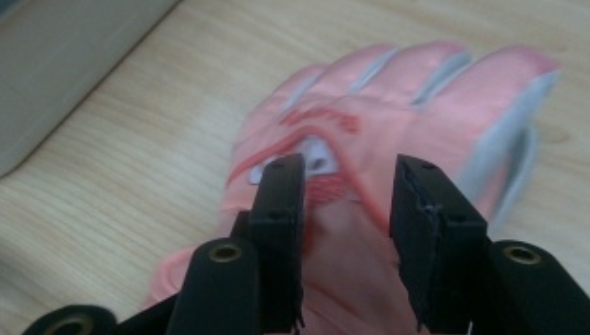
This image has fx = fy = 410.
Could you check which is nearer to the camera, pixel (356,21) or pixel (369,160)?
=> pixel (369,160)
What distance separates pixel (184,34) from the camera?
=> 26.6cm
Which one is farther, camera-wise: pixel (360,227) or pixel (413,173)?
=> pixel (360,227)
